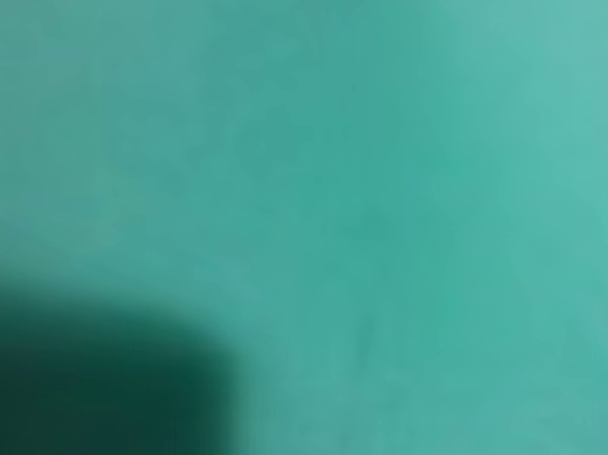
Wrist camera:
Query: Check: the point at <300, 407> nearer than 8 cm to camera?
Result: no
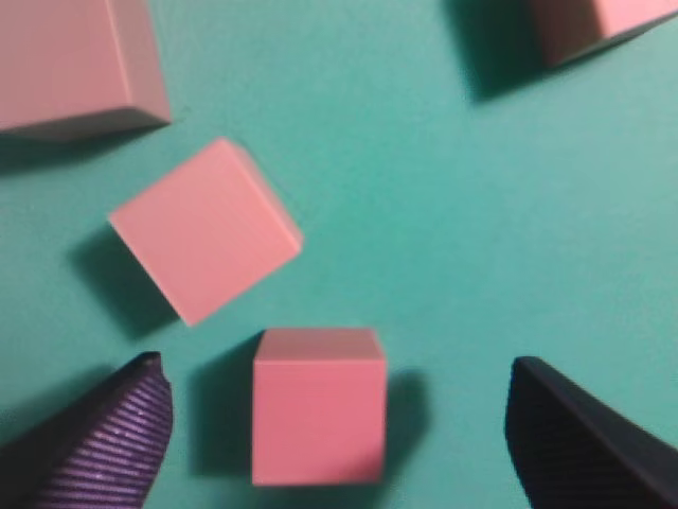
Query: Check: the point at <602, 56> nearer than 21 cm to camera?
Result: yes
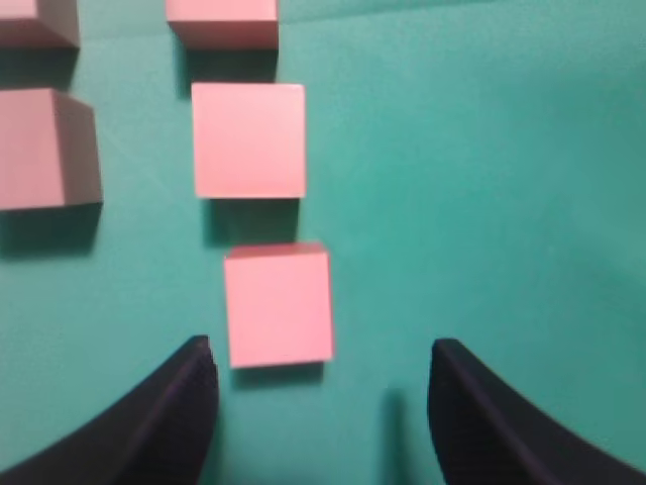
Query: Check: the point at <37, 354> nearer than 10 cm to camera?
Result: no
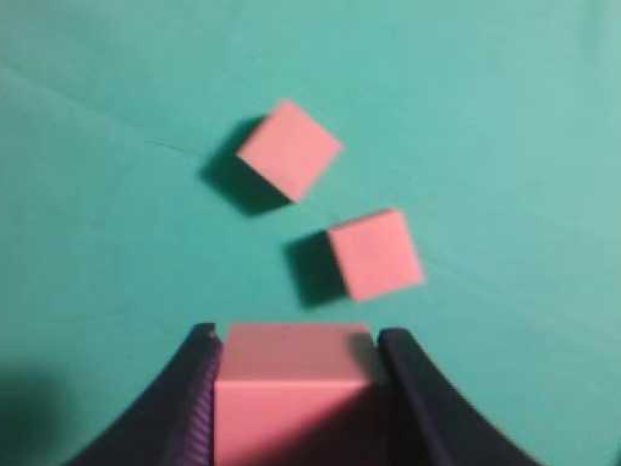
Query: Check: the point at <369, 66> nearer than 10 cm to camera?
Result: no
